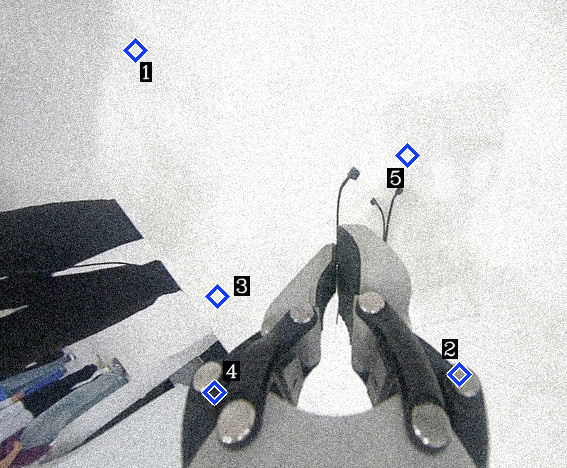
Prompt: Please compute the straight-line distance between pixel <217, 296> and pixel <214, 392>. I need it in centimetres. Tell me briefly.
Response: The segment joining pixel <217, 296> and pixel <214, 392> has a length of 29.7 cm.

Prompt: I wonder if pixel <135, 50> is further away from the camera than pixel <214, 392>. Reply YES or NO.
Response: YES

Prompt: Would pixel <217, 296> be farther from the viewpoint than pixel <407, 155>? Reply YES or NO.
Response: YES

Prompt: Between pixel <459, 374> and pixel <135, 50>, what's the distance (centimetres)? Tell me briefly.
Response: Pixel <459, 374> and pixel <135, 50> are 37.5 cm apart.

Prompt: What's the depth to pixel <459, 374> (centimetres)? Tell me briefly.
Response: Looking through the camera, pixel <459, 374> is about 5.9 cm away.

